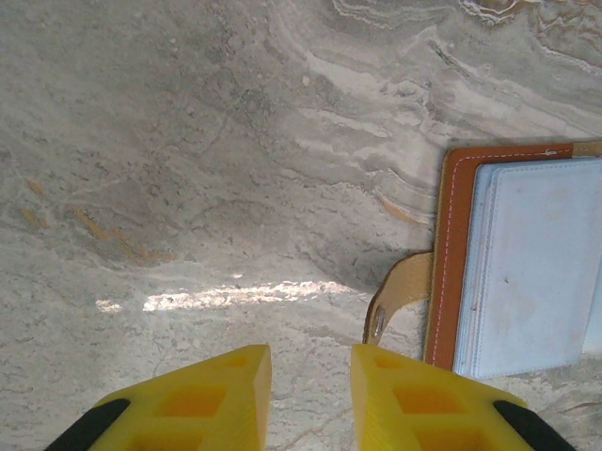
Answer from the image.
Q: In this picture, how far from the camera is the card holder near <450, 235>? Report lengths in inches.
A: 5.7 inches
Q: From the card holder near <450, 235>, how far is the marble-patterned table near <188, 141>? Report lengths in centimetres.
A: 10.2 centimetres
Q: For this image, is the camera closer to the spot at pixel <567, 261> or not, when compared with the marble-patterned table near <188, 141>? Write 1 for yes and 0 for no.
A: 0
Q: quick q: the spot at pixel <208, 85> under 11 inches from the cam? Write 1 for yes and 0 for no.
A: 1
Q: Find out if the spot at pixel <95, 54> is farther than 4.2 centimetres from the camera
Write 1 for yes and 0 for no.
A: 1
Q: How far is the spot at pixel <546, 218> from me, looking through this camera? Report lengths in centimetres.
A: 14.6 centimetres
